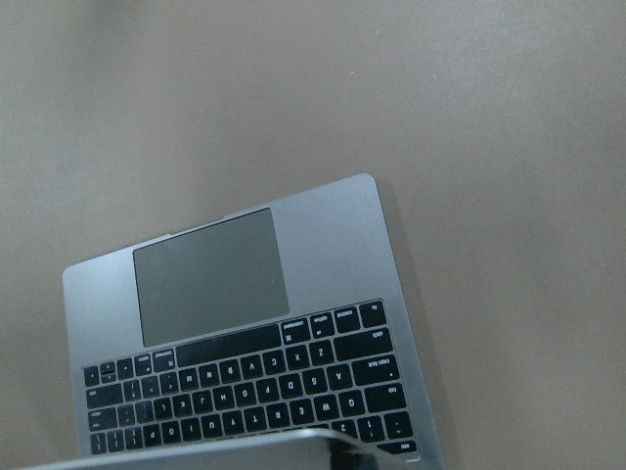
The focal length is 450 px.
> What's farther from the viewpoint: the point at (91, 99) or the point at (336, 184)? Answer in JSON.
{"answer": "point at (91, 99)"}
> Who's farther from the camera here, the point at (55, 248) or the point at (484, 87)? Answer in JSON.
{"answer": "point at (55, 248)"}
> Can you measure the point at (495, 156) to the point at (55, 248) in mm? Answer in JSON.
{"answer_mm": 404}
